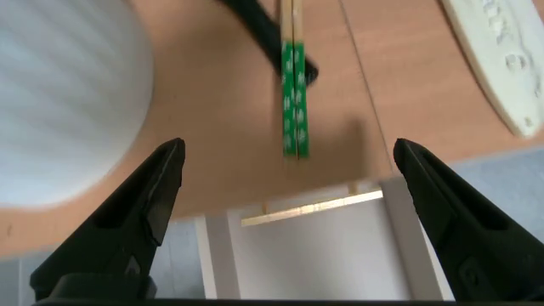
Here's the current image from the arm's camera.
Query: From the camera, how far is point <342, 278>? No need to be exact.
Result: 0.51 meters.
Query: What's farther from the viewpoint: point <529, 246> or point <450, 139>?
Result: Point <450, 139>.
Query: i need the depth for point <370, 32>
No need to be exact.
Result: 0.19 meters.
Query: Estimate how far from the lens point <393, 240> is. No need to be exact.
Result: 0.51 meters.
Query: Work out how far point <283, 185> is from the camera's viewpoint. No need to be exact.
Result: 0.17 meters.
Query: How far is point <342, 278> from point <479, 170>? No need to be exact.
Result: 0.62 meters.
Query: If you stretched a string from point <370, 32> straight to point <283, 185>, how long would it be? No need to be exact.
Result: 0.12 meters.
